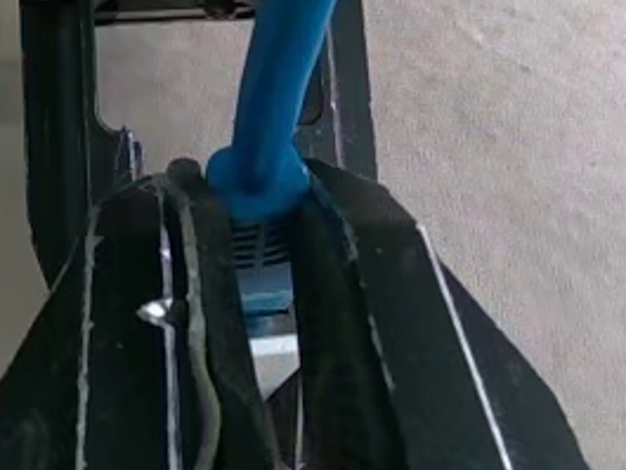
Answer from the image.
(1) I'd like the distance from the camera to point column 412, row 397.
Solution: The distance between the lens and point column 412, row 397 is 6.6 cm.
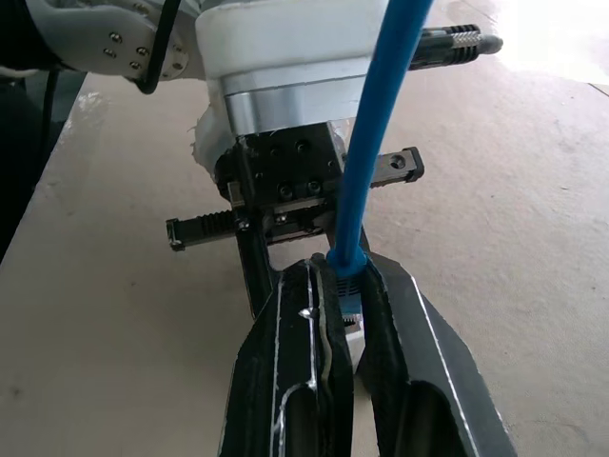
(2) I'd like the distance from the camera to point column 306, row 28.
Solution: The distance between the lens and point column 306, row 28 is 9.8 cm.
